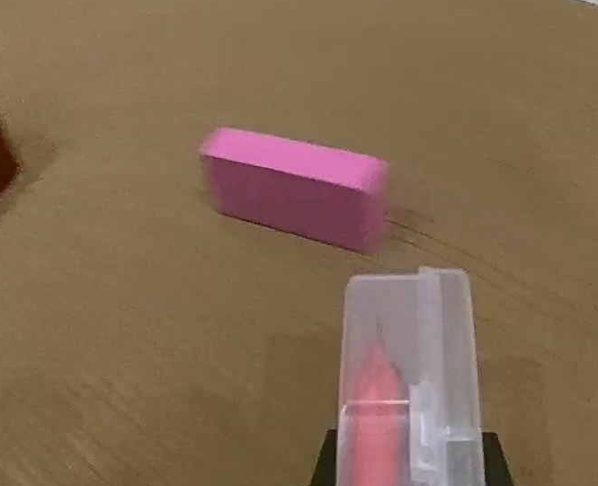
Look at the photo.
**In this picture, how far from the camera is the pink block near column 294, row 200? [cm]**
17.2 cm

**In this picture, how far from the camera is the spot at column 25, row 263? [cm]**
19.6 cm

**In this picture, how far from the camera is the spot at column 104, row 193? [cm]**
21.4 cm

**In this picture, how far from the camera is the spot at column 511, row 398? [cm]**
13.4 cm

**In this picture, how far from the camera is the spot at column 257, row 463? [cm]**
13.5 cm

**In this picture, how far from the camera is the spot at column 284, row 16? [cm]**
29.1 cm

